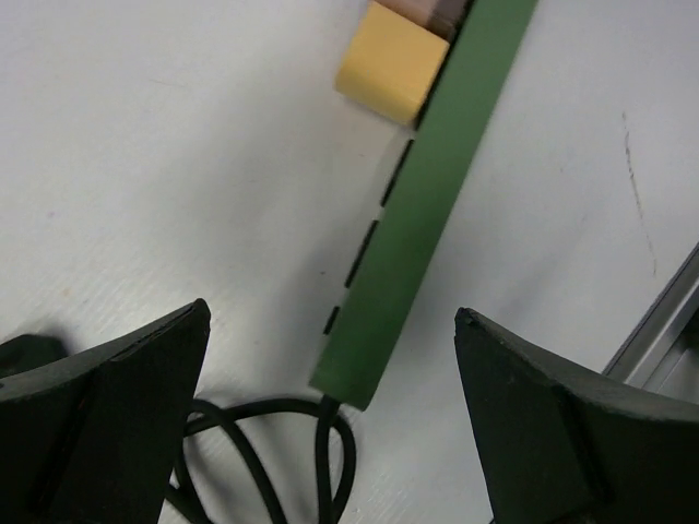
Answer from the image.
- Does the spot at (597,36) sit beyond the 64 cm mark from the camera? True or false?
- false
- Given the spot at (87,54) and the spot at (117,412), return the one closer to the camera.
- It's the spot at (117,412).
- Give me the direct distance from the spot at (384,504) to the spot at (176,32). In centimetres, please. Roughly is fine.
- roughly 28 cm
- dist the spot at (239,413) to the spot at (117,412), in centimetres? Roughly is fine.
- About 13 cm apart.
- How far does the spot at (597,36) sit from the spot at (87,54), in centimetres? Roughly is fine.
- 30 cm or so.
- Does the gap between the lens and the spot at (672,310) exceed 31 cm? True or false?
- false
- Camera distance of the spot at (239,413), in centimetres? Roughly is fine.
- The spot at (239,413) sits about 22 cm away.
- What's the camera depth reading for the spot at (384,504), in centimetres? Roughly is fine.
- It's about 22 cm away.
